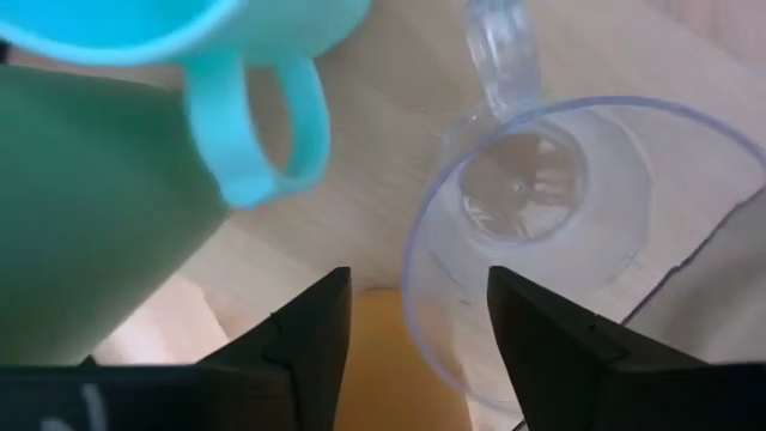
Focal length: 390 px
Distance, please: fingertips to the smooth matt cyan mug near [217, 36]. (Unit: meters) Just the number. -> 0.078
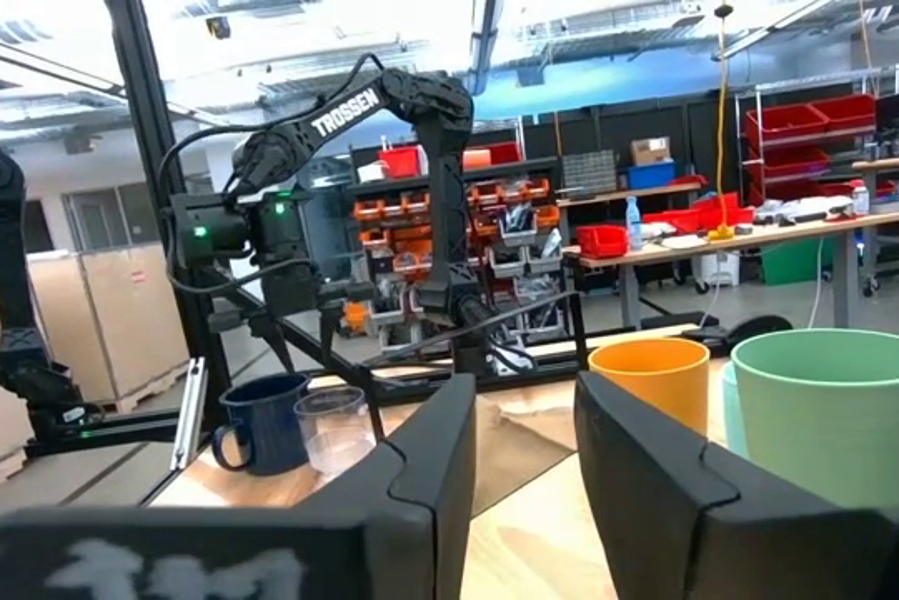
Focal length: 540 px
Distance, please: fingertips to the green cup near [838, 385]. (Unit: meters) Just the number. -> 0.182
